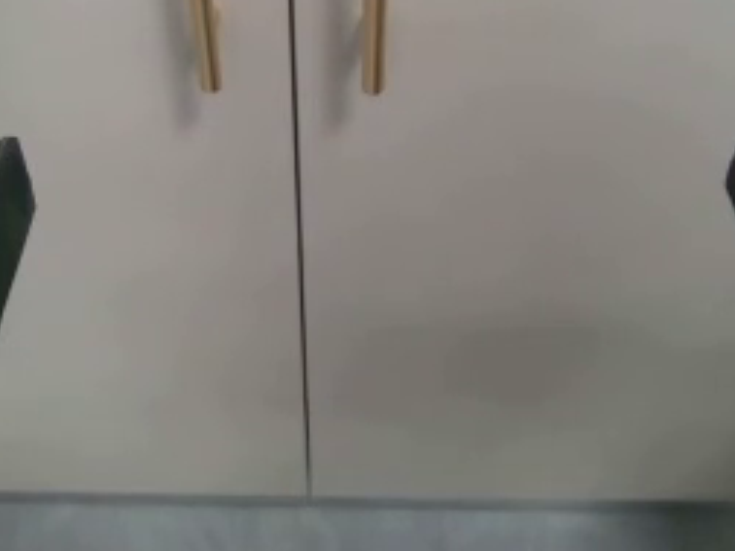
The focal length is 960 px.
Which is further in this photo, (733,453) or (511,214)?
(733,453)

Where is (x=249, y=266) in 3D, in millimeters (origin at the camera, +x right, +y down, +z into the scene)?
(-65, -5, 523)

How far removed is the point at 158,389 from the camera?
0.604m

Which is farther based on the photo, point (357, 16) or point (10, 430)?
point (10, 430)

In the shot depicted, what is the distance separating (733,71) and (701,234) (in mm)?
109

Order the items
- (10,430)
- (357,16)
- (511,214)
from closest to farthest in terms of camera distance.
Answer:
(357,16) → (511,214) → (10,430)

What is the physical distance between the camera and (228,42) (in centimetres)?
41.4

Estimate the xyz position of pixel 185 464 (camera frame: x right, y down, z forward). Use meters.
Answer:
(-0.128, 0.132, 0.670)

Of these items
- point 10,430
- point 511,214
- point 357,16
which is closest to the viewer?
point 357,16

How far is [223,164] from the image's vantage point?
466mm

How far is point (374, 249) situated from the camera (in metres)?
0.517

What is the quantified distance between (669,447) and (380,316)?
25.8 centimetres

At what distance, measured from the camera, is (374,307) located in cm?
55.3

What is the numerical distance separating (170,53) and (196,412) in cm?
28.1

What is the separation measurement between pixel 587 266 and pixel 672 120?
106mm

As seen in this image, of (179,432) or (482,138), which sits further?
(179,432)

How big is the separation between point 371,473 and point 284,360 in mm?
142

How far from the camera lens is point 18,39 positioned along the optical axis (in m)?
0.409

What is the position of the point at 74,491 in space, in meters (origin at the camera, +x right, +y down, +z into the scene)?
(-0.218, 0.159, 0.706)

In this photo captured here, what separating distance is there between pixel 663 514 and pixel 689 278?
14.14 inches

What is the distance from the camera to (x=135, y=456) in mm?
660

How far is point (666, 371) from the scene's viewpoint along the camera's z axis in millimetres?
616

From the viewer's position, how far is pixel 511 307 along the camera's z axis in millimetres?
560
